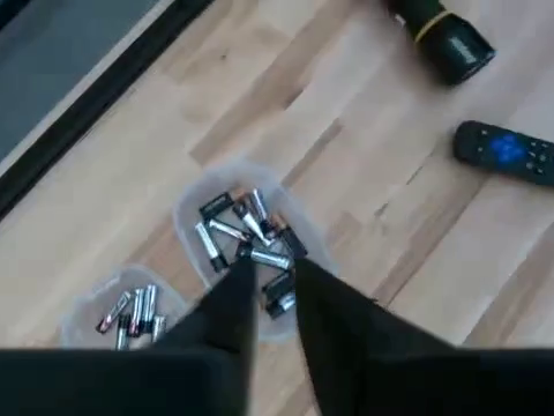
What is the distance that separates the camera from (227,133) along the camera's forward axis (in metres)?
0.372

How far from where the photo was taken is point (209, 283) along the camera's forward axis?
342mm

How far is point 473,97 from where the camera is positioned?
1.304 feet

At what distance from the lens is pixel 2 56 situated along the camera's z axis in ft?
3.748

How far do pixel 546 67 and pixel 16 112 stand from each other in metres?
1.323

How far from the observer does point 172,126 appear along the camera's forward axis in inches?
14.52

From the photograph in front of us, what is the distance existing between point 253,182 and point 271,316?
0.127 m

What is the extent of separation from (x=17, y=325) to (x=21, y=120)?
1.047 metres

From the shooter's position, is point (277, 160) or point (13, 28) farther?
point (13, 28)

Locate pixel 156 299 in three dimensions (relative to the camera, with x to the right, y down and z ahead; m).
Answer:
(-0.112, 0.085, 0.335)

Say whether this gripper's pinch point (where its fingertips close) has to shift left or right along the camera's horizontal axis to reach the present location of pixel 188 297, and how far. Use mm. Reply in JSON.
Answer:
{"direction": "left", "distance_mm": 82}

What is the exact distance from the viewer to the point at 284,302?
33.4 centimetres

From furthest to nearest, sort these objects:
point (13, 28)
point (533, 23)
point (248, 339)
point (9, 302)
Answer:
point (13, 28) > point (533, 23) > point (9, 302) > point (248, 339)

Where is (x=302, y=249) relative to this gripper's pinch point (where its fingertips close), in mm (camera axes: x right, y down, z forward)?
(23, 18, 239)

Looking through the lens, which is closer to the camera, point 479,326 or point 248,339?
point 248,339

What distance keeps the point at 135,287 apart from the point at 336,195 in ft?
0.686

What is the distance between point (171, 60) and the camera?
382mm

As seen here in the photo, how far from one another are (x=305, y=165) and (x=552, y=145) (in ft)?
0.753

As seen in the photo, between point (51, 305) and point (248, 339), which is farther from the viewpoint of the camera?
point (51, 305)

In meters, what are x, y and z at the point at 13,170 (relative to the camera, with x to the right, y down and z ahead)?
(-0.255, -0.036, 0.338)

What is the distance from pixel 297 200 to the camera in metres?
0.364

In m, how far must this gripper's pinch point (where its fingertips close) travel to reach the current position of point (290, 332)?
0.248

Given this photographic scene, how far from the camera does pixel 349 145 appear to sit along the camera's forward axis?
1.242ft

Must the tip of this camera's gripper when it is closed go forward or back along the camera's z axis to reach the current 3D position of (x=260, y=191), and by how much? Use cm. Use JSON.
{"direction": "forward", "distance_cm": 25.1}

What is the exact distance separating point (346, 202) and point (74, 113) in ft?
0.915

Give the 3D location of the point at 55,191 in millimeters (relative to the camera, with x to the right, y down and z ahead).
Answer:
(-218, -17, 348)

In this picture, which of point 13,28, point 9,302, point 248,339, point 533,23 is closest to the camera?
point 248,339
